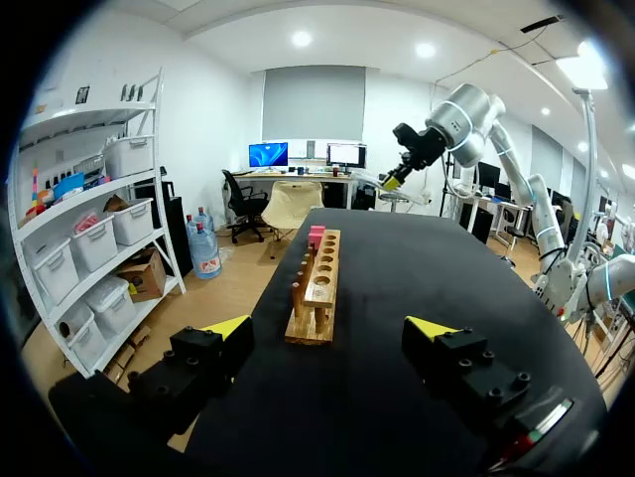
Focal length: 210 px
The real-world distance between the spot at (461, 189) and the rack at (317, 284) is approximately 2.787 meters.
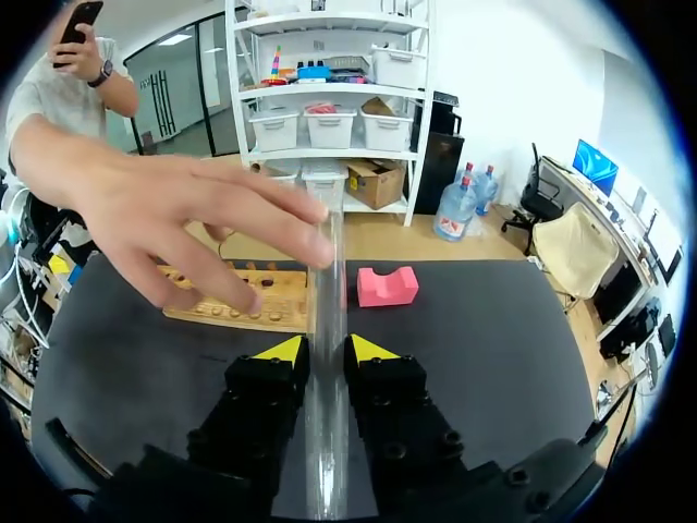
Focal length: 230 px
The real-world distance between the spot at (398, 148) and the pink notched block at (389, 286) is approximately 1.221 meters.
